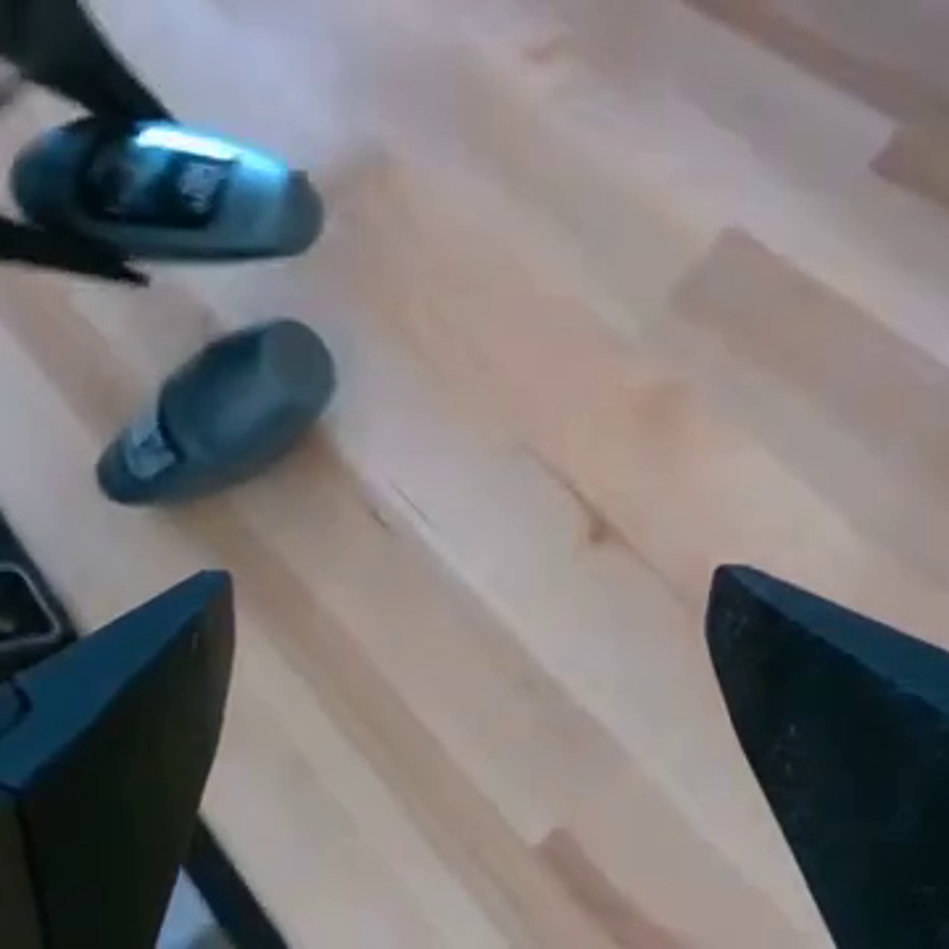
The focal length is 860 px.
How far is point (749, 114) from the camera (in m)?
0.24
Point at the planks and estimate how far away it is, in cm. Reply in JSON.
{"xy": [454, 436], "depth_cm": 28.3}
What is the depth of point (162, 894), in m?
0.08
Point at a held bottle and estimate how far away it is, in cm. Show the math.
Location: (164, 191)
Opposite edges: (11, 186), (316, 198)
Span in the image = √((316 - 11)² + (198 - 186)²) = 305 px
True span ≈ 9.5 cm
Depth = focal length · true span / span in the image = 860 · 9.5 / 305 = 26.8 cm
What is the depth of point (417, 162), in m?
0.30
